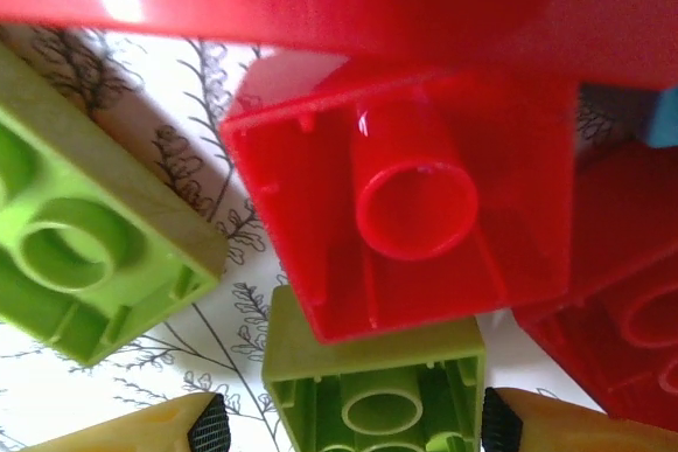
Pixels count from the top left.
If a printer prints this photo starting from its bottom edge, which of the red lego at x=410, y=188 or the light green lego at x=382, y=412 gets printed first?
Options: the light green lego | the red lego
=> the light green lego
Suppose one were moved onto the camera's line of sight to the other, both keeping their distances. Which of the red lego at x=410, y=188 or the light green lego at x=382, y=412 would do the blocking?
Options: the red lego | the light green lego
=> the red lego
